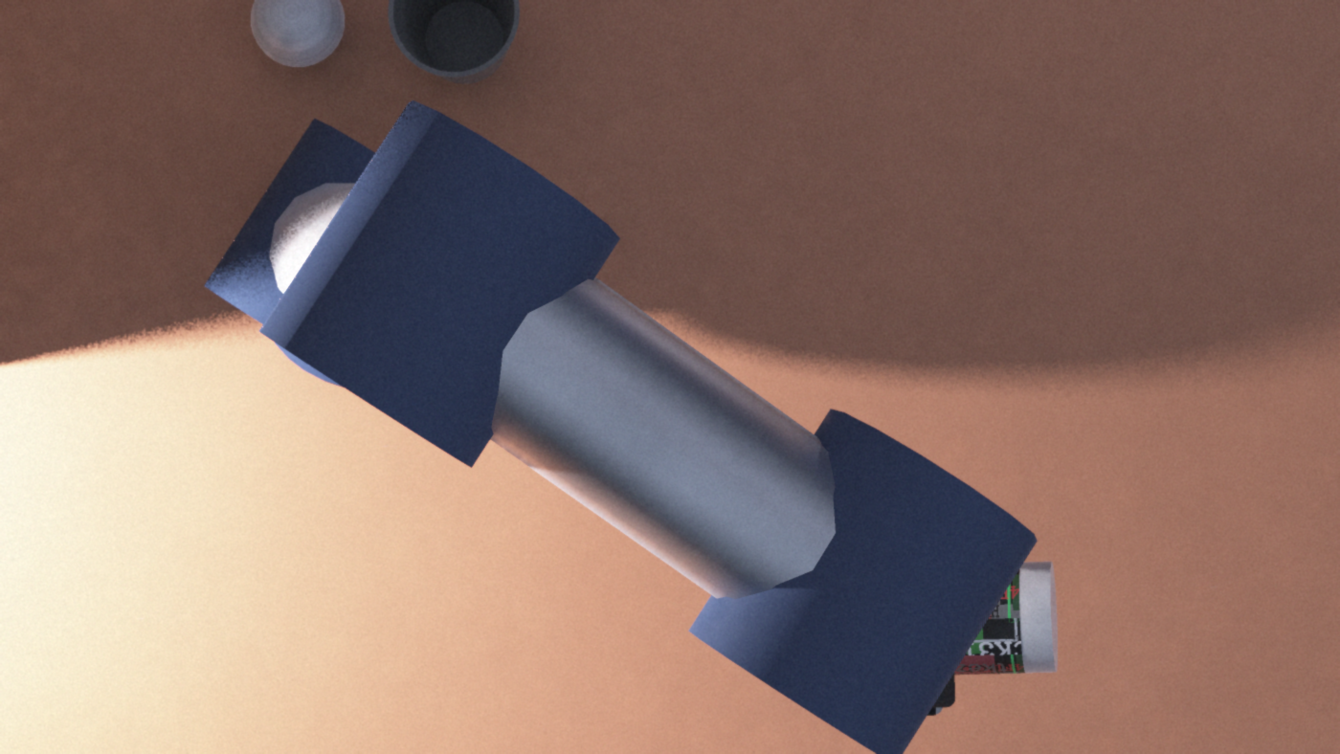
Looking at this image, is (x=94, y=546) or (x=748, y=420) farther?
(x=94, y=546)

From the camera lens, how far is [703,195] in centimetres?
164.4

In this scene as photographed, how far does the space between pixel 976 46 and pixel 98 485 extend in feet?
1.984

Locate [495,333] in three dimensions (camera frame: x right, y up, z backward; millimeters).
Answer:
(-67, 17, -1027)

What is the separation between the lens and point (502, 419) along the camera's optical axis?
3.441 ft

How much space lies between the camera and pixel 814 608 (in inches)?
41.46

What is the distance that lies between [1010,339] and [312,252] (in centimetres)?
68.4

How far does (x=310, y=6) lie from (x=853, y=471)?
65.8 centimetres

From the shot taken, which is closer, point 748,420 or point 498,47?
point 748,420

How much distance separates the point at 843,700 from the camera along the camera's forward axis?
105.1cm

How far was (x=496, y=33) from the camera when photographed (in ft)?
5.400

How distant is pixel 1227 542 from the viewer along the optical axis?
5.352 feet

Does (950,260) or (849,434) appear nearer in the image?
(849,434)

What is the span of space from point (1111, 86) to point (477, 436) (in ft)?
2.383

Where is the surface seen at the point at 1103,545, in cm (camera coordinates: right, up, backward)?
(26.5, -10.3, -163.1)

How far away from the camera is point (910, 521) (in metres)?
1.054

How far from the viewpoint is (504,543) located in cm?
162.9
